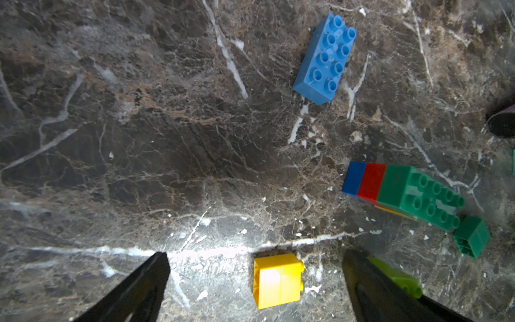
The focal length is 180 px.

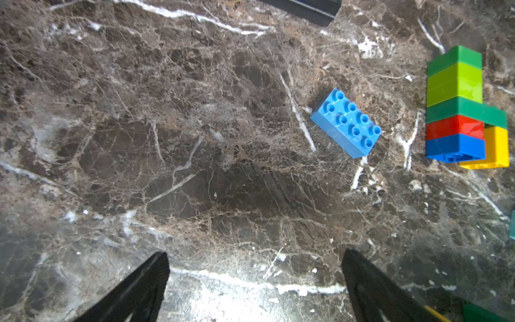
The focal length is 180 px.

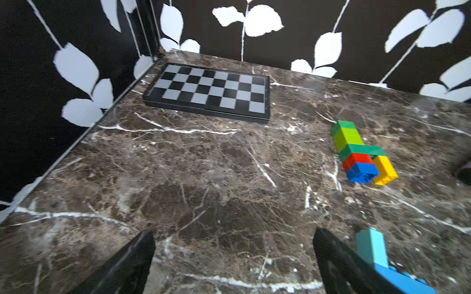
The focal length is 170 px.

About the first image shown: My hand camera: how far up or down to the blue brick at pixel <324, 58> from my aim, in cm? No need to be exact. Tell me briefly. About 9 cm up.
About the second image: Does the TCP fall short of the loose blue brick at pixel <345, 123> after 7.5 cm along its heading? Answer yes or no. yes
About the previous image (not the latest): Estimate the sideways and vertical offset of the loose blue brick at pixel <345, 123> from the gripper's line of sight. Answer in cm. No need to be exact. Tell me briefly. Adjust 9 cm right and 4 cm up.
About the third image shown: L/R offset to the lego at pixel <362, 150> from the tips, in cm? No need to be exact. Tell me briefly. Roughly 24 cm right for the lego at pixel <362, 150>.
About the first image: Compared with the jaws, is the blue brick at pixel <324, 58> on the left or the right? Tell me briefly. I'd say right.
